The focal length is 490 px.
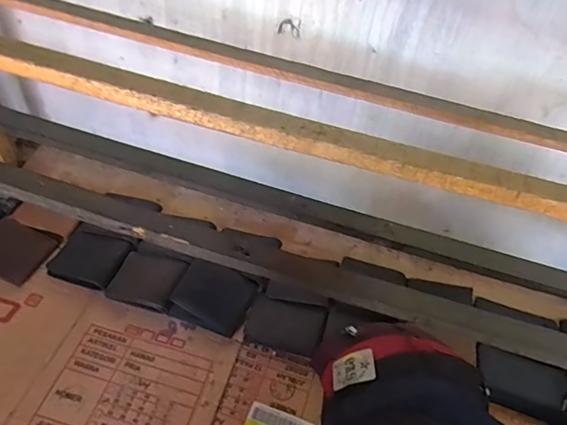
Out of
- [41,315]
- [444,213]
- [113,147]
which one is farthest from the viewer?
[444,213]

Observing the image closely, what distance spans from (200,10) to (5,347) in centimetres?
57.6

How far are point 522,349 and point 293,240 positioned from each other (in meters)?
0.435

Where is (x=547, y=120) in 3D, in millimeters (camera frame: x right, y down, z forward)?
(367, -128, 671)

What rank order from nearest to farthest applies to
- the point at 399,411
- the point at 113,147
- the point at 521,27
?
1. the point at 399,411
2. the point at 521,27
3. the point at 113,147

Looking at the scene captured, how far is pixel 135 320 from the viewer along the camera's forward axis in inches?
29.25

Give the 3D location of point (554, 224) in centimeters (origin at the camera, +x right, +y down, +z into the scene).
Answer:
(45.4, 2.0, 80.8)

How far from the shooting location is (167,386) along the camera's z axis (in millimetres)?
679

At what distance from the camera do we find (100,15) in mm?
546

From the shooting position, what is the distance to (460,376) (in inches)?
23.86

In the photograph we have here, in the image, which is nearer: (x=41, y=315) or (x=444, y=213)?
(x=41, y=315)

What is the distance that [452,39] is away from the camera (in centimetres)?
63.6

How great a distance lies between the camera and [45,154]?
3.224 ft

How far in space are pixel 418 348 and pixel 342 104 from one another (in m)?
0.379

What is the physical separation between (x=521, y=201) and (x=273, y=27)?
464mm

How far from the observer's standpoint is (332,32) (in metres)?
0.682

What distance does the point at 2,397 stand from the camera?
2.149ft

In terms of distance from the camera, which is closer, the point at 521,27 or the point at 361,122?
the point at 521,27

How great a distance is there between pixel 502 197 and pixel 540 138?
13.0cm

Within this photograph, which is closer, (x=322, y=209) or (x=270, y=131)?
(x=270, y=131)

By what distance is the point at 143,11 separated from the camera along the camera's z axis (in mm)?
767

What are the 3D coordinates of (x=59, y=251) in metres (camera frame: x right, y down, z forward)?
(-0.373, 0.065, 0.813)

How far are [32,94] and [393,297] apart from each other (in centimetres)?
82.4
